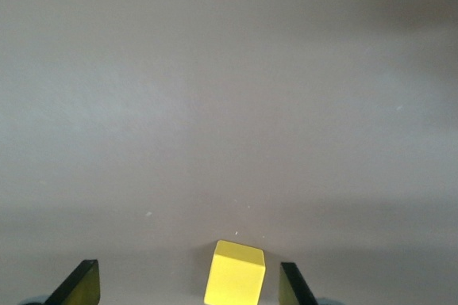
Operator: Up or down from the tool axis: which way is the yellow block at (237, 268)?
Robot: Down
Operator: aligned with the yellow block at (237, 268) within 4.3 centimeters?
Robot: No
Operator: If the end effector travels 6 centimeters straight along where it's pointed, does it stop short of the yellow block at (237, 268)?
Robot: Yes
